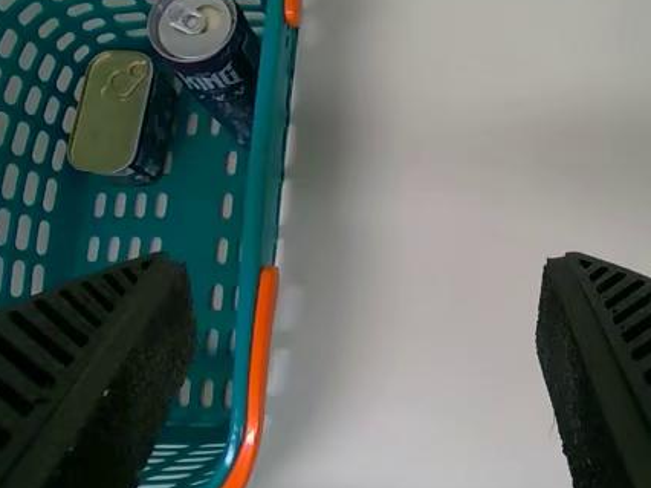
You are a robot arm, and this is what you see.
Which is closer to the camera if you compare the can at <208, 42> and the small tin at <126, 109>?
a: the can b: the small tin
a
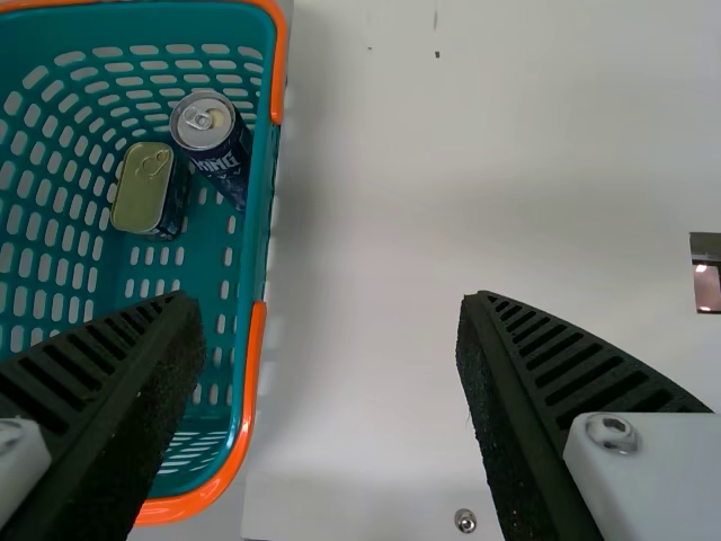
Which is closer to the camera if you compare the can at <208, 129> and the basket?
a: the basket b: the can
b
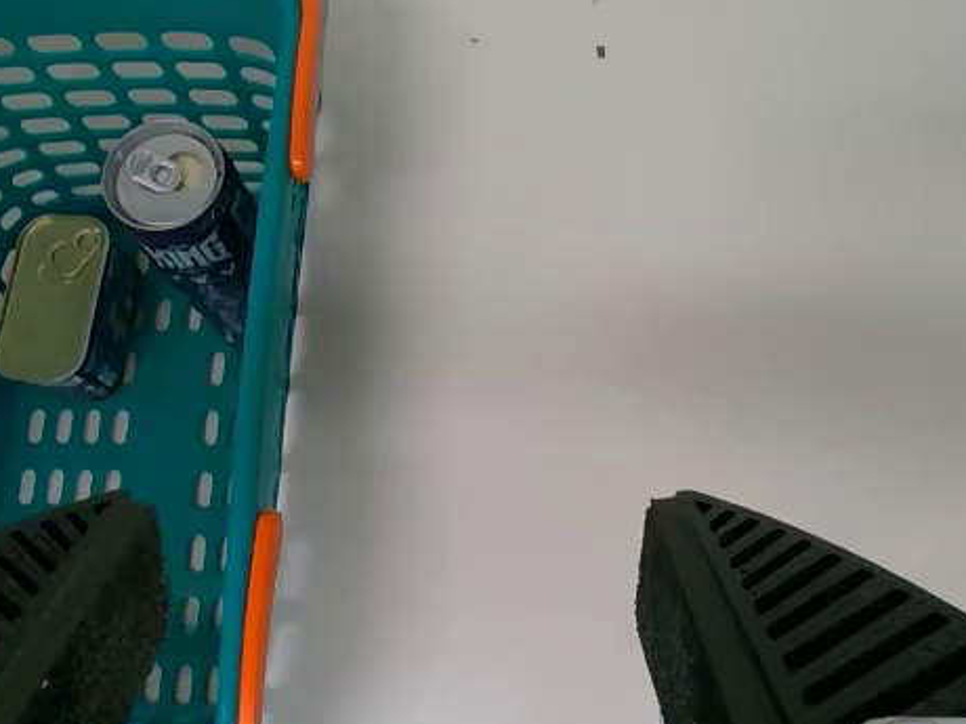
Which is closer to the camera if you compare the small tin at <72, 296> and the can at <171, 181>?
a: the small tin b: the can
b
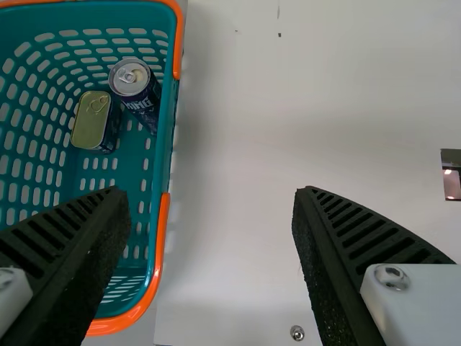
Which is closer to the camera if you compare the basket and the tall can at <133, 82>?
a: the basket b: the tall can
b
